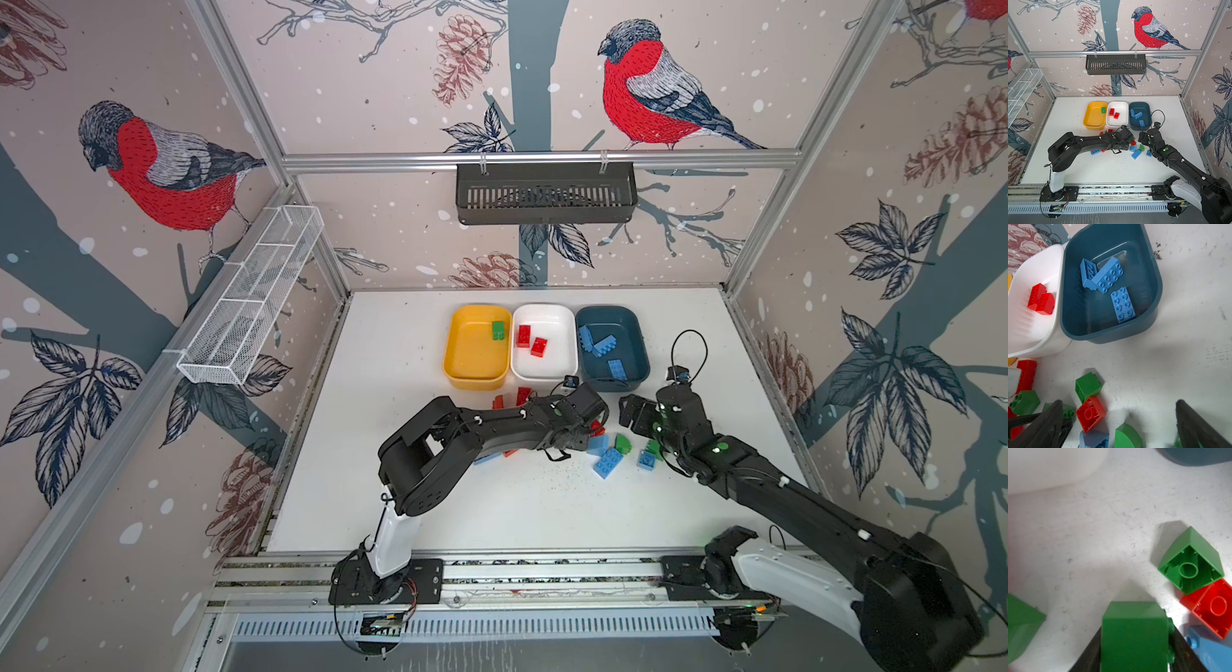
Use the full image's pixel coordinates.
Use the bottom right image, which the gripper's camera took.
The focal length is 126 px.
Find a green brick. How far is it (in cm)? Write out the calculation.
Position in the image: (1133, 622)
Opposite edges: (1101, 636), (1168, 636)
Apparent size = 1168 − 1101 = 67 px
True size ≈ 3.8 cm
Distance from the camera = focal length × true size / apparent size = 126 × 3.8 / 67 = 7.1 cm
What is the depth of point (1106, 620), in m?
0.071
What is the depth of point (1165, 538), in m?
0.108
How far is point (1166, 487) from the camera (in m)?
0.108
